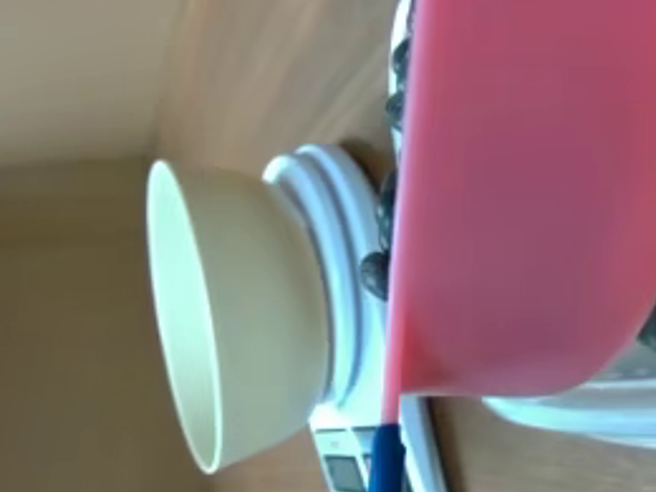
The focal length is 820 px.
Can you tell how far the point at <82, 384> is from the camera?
114.2 cm

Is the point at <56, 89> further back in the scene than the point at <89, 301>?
No

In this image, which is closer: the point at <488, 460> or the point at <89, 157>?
The point at <488, 460>

